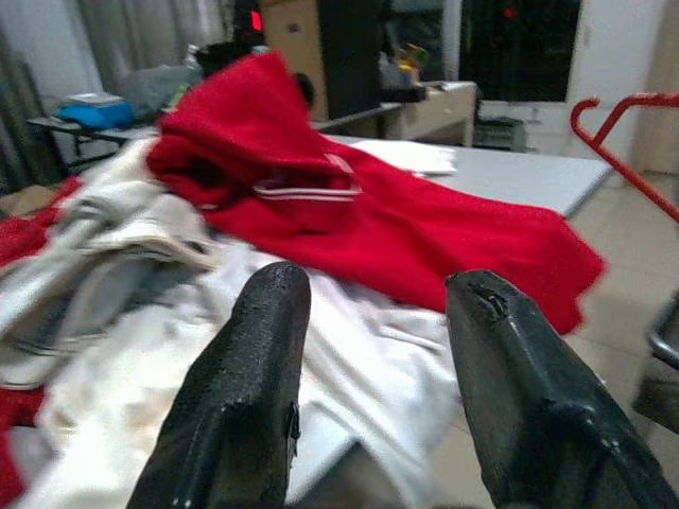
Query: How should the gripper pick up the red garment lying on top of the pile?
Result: Pinch a fold and lift gently
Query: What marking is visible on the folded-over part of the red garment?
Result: Thin white stripes
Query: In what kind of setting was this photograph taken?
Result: The photograph was taken in an indoor room with tables and a tiled floor.
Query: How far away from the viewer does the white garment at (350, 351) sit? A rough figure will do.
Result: 0.28 m
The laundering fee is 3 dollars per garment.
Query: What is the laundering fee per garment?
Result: The laundering fee is 3 dollars per garment.
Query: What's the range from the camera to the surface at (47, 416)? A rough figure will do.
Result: 0.25 m
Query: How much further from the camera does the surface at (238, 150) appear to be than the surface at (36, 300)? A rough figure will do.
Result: 0.07 m
